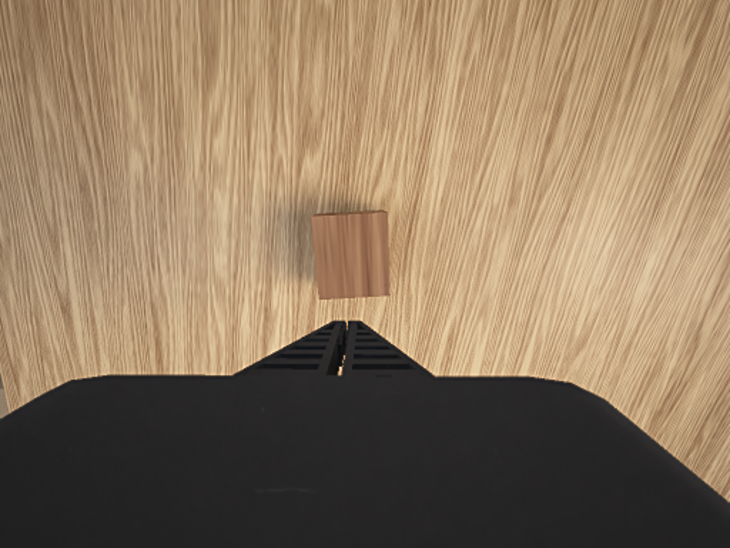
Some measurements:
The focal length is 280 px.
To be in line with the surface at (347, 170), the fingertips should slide 0.4 centimeters left.
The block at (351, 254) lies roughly 5.5 centimeters from the fingertips.
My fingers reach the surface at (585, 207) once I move 17.4 centimeters right, 6.0 centimeters up and 8.4 centimeters forward.
